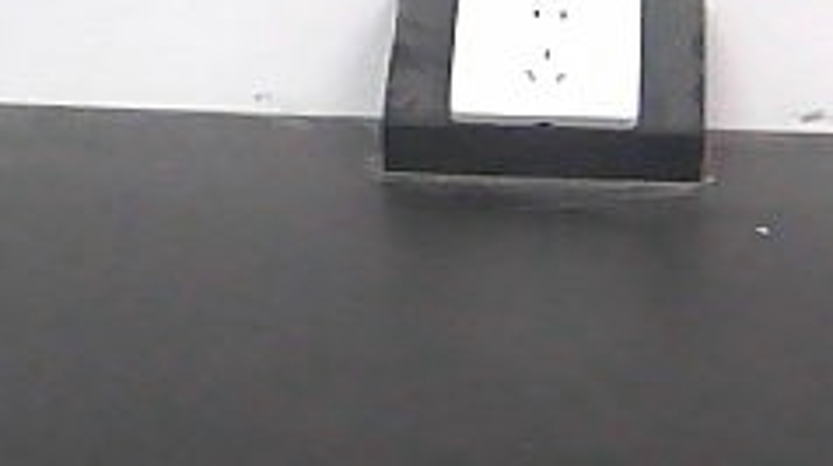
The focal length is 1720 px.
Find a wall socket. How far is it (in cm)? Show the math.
Position in the image: (547, 50)
Endpoints: (451, 47), (637, 54)
Size in the image = √((637 - 451)² + (54 - 47)²) = 186 px
Actual size ≈ 8.5 cm
Distance = focal length · actual size / size in the image = 1720 · 8.5 / 186 = 78.6 cm
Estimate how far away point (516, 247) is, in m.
0.71
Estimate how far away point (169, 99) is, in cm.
86.1
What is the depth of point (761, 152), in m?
0.83
